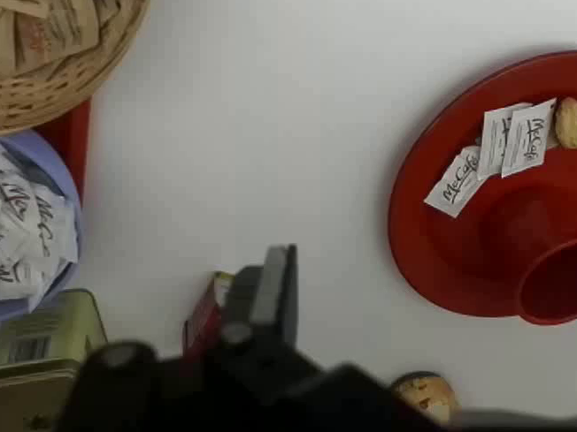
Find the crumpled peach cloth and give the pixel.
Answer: Not in this picture.
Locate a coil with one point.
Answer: No coil visible.
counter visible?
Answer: Yep.
